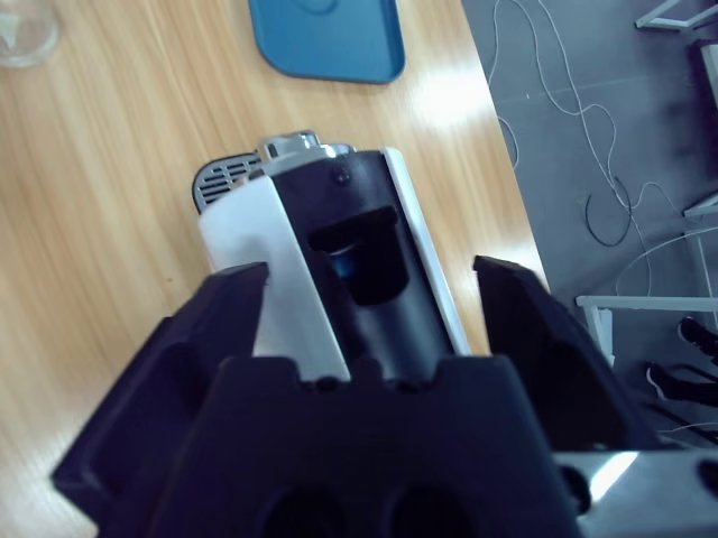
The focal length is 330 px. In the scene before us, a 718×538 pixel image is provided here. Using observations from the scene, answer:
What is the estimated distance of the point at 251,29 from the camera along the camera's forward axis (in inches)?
12.88

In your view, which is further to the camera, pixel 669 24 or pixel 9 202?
pixel 669 24

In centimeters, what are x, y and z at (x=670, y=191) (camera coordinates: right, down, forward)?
(197.3, -60.5, 213.3)

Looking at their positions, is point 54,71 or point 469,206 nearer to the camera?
point 54,71

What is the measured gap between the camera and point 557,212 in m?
1.654

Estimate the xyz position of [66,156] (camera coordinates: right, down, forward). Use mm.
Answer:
(-242, -103, 262)

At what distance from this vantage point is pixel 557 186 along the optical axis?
1660 mm

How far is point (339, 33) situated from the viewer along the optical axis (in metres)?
0.363

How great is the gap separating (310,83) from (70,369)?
1.120ft

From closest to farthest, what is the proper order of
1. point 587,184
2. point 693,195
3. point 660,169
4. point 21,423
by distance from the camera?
point 21,423, point 587,184, point 660,169, point 693,195

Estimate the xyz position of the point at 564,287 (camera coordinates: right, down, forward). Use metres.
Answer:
(0.983, 0.019, 1.662)

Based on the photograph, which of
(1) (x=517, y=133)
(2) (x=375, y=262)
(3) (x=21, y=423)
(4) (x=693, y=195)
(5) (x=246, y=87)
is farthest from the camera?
(4) (x=693, y=195)

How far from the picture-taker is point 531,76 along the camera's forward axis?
161.6 centimetres

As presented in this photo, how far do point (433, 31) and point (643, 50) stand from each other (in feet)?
8.771

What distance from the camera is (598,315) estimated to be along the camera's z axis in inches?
66.68

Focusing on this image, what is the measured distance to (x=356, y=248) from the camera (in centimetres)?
12.7

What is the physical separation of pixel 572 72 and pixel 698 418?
7.161 ft

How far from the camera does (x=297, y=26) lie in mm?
344

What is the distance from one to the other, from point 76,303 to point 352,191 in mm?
268

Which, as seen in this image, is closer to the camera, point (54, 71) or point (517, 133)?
point (54, 71)

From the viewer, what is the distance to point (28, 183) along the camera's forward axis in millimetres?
251

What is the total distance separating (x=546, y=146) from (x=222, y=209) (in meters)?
1.899

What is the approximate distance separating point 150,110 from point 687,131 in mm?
3288
